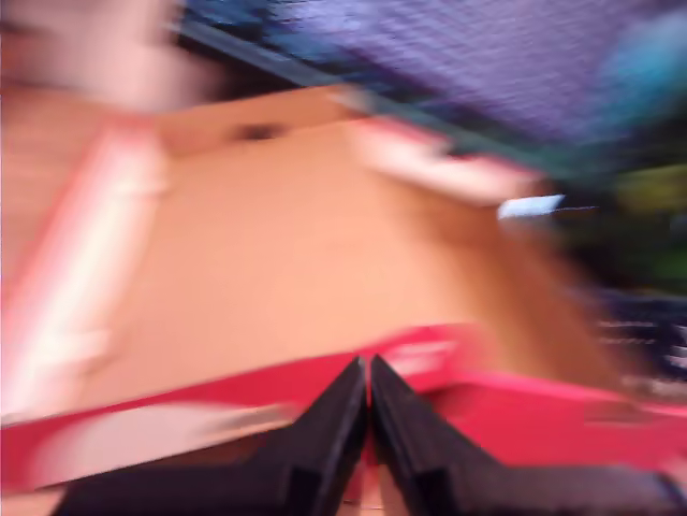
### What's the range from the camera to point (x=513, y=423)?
Maybe 246 mm.

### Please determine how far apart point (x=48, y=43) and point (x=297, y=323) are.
Just about 441 mm.

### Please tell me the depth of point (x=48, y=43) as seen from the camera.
The depth is 496 mm.

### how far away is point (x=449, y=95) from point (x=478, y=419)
About 364 mm, straight-line.

